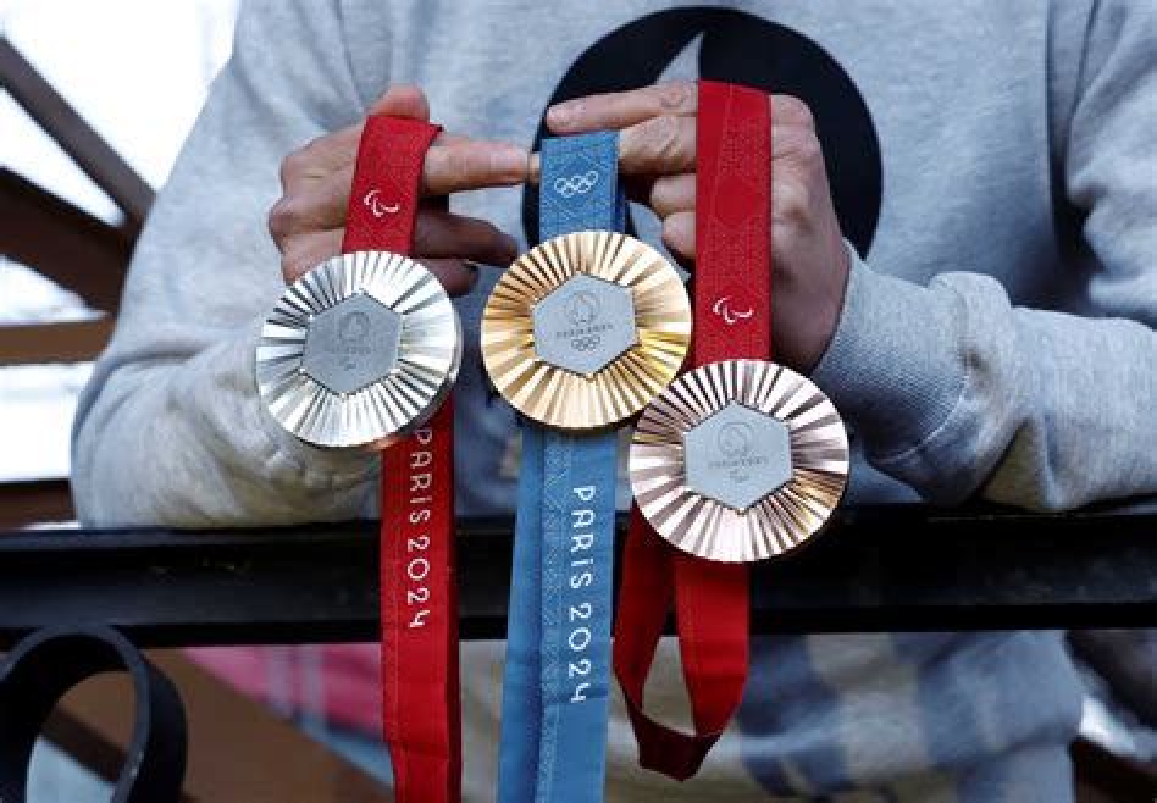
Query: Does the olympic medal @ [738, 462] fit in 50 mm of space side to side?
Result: No
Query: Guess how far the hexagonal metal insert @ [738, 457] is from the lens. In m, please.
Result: The camera is 1.098 m from the hexagonal metal insert @ [738, 457].
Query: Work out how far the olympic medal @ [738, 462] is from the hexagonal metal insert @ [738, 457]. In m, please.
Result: They're about 0.002 m apart.
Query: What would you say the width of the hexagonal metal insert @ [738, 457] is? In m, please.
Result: About 0.041 m.
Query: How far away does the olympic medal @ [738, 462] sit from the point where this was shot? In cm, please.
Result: It's 109.8 cm away.
